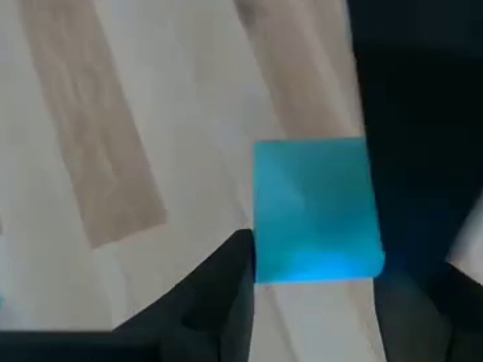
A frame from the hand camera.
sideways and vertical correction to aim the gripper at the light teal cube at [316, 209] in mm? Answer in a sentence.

Aligning the claw with the light teal cube at [316, 209] in the gripper's frame takes 1 mm right and 13 mm up.

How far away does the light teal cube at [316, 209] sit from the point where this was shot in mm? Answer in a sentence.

The photo places the light teal cube at [316, 209] at a depth of 99 mm.

